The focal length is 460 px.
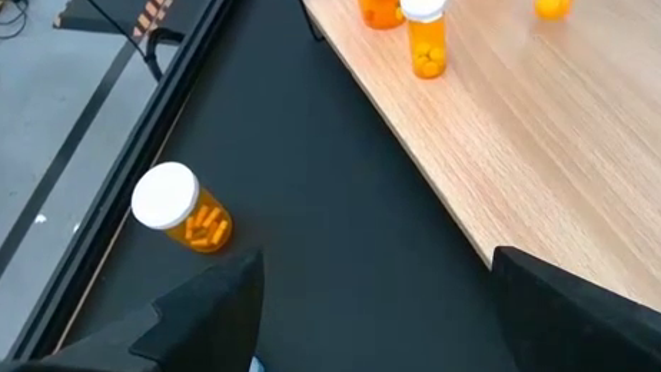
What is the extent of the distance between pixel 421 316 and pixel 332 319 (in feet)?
0.190

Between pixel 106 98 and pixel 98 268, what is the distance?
1.525 metres

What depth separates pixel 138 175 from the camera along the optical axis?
389 millimetres

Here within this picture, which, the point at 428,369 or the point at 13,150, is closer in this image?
the point at 428,369

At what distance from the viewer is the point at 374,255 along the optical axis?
12.54 inches

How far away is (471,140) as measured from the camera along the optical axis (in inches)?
11.33

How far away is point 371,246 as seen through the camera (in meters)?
0.322

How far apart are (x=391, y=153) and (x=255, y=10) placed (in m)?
0.217

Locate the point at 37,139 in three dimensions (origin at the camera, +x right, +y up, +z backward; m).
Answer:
(-1.072, 0.170, -1.695)

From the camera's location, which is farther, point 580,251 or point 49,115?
point 49,115

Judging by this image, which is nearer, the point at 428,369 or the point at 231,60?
the point at 428,369

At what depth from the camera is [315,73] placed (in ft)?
1.321

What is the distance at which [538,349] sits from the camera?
8.4 cm

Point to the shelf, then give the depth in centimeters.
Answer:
(615, 132), 26.8 centimeters

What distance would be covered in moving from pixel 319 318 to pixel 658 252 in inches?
7.79

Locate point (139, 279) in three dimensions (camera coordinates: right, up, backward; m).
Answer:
(-0.147, -0.072, -0.355)

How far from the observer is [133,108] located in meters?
1.637

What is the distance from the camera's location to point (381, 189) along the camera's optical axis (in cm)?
33.9
